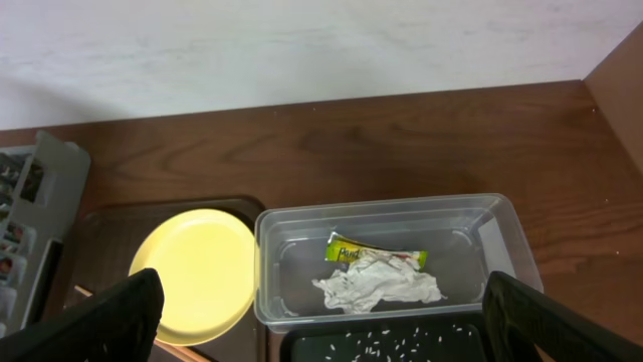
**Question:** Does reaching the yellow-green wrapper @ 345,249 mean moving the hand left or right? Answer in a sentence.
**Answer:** To reach the yellow-green wrapper @ 345,249, the hand has to go right.

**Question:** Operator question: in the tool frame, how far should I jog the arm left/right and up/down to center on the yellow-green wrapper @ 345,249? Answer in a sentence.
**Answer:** The sideways and vertical offset from the gripper's axis to the yellow-green wrapper @ 345,249 is 3.6 cm right and 21.5 cm down.

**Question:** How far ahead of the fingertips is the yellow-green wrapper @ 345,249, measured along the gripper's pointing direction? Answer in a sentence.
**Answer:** The remaining forward travel before the fingers are even with the yellow-green wrapper @ 345,249 is 31.3 cm.

